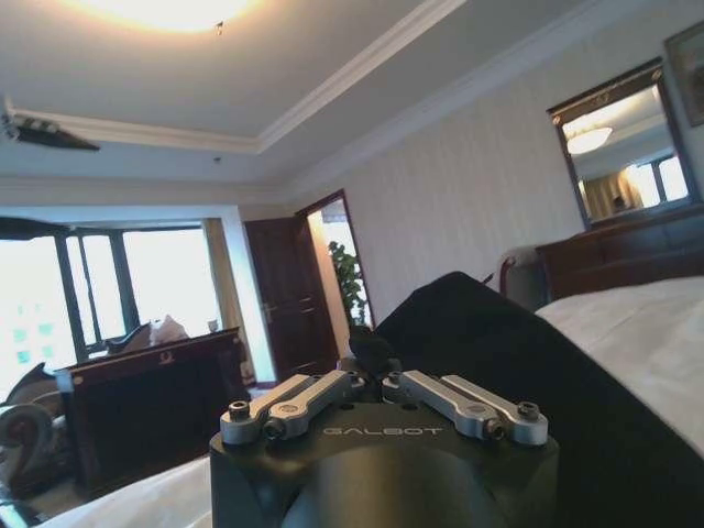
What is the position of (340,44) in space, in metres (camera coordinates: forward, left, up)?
(3.045, 0.044, 1.583)

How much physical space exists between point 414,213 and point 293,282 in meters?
1.804

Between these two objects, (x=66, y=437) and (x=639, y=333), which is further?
(x=66, y=437)

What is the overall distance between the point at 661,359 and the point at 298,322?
186.91 inches

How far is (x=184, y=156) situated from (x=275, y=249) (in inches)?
64.61

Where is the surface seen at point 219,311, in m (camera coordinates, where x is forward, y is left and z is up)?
(5.063, 1.492, -0.522)

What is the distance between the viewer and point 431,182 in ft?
13.541

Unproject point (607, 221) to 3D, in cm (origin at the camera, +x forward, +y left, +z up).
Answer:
(309.4, -188.5, 33.1)

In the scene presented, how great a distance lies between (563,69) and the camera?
3.225 meters

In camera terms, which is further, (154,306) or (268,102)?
(154,306)

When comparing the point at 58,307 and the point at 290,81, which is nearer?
the point at 290,81

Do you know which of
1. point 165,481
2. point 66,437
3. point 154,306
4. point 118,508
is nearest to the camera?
point 118,508

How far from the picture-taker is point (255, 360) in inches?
196.71

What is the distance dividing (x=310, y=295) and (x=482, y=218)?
241.1cm

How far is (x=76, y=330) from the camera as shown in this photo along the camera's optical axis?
168.16 inches

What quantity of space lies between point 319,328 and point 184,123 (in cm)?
281.2

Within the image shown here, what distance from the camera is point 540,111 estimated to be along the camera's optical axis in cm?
336.9

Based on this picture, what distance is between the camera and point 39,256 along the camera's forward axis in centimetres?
419.0

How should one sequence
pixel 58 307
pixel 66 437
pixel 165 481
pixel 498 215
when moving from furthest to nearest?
pixel 58 307, pixel 498 215, pixel 66 437, pixel 165 481

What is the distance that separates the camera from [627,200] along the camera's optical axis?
299.9 cm

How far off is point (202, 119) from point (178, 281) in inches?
83.09

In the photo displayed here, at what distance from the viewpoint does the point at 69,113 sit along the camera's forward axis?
310.4cm

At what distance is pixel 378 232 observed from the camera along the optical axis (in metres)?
4.645
